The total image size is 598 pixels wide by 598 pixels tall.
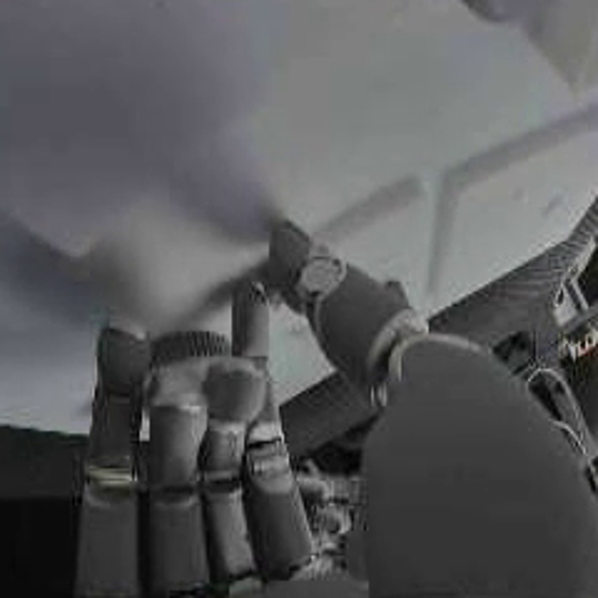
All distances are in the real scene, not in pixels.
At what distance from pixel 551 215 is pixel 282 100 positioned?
0.688ft

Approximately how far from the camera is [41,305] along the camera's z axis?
9.4cm

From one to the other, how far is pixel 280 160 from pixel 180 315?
68mm

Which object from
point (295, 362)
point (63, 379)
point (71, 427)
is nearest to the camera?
point (63, 379)

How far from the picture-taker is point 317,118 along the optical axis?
0.303 ft

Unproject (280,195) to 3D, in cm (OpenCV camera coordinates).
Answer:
(-0.6, -2.8, 11.1)

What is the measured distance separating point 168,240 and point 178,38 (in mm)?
53

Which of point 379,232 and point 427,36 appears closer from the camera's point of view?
point 427,36

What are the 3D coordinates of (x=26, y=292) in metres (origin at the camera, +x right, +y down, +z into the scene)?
(-0.087, -0.006, 0.088)

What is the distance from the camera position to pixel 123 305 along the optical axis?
11.6 cm

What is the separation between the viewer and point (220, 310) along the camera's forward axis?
0.478ft

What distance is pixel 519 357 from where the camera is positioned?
3.254 feet

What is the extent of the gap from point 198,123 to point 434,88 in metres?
0.071

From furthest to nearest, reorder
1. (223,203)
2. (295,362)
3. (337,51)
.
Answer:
(295,362)
(223,203)
(337,51)

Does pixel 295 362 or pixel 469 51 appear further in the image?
pixel 295 362

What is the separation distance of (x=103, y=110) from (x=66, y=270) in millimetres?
46

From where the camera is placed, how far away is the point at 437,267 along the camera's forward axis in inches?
7.59

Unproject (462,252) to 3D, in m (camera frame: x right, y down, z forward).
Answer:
(0.098, -0.025, 0.189)

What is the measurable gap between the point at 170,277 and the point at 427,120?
0.099 meters

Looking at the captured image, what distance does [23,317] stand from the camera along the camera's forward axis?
9.4cm

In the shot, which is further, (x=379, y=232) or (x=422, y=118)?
(x=379, y=232)

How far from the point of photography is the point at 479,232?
6.83 inches

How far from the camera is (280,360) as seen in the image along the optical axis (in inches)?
8.55
